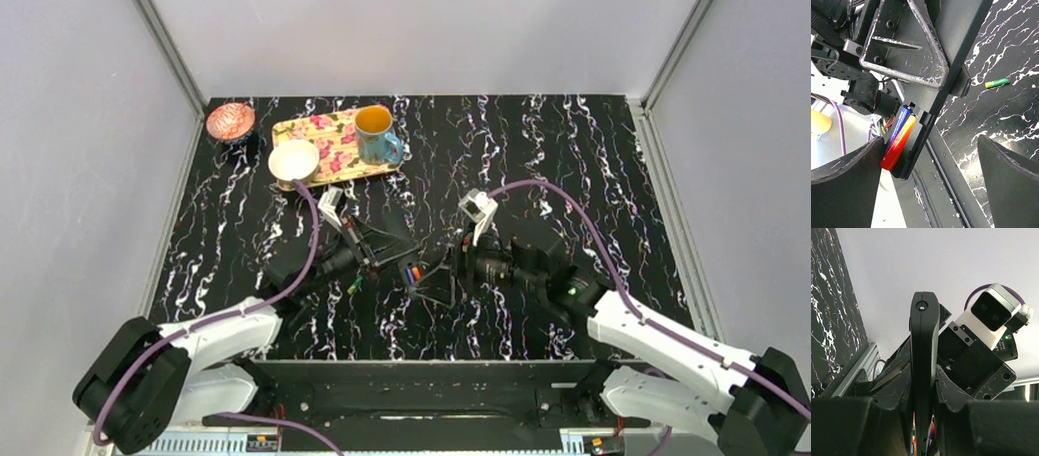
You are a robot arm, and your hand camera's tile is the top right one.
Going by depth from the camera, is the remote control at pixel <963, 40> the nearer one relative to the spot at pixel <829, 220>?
No

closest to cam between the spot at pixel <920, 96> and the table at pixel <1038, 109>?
Looks like the spot at pixel <920, 96>.

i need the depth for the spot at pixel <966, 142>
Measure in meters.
Its depth is about 0.357 meters.

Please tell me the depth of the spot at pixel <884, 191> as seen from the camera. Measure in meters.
It's about 0.450 meters away.

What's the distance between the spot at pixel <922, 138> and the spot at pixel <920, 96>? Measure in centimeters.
Approximately 2.9 centimeters.

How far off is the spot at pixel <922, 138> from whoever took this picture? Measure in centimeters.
It's roughly 12.9 centimeters from the lens.

